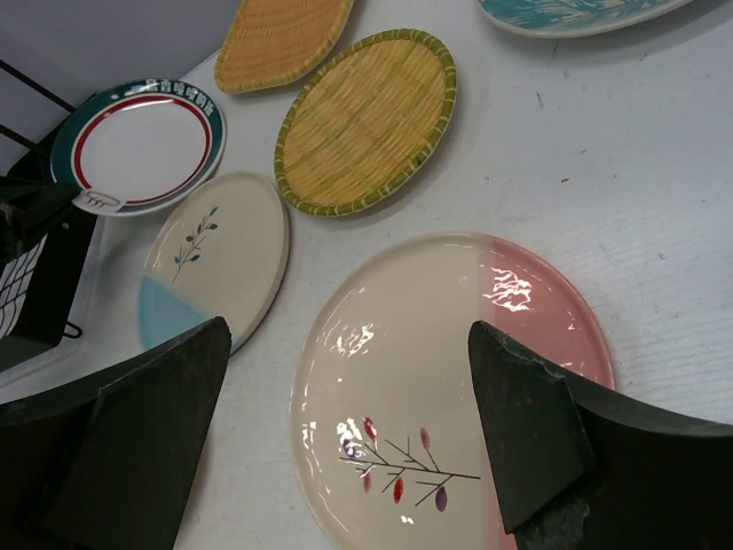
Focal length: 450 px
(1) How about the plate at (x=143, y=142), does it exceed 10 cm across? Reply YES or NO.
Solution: YES.
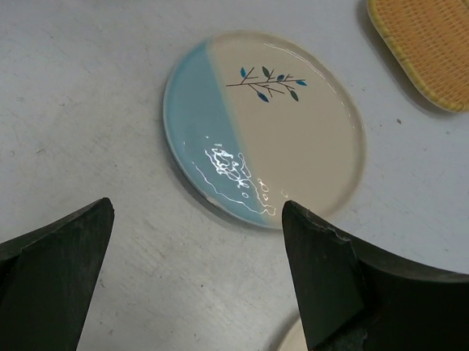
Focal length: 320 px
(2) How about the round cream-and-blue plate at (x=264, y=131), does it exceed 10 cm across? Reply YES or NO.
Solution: YES.
